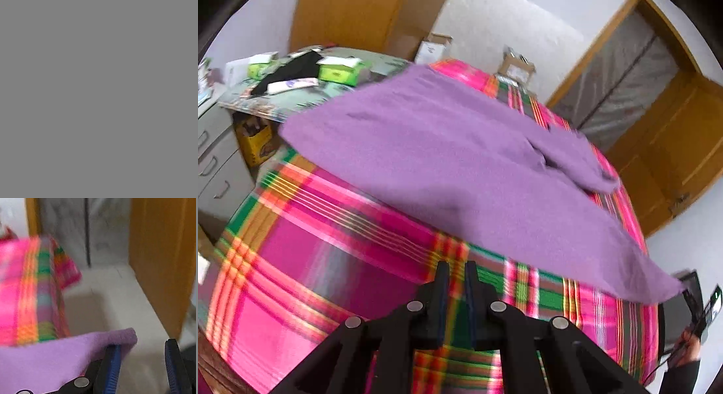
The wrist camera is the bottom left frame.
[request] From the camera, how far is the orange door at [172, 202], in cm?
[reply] Approximately 85 cm.
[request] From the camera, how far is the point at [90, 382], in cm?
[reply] Approximately 8 cm.
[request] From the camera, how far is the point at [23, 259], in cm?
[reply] Approximately 45 cm.
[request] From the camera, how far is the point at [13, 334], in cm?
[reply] Approximately 25 cm.
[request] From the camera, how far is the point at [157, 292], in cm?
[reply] Approximately 123 cm.
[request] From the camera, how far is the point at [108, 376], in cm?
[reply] Approximately 8 cm.
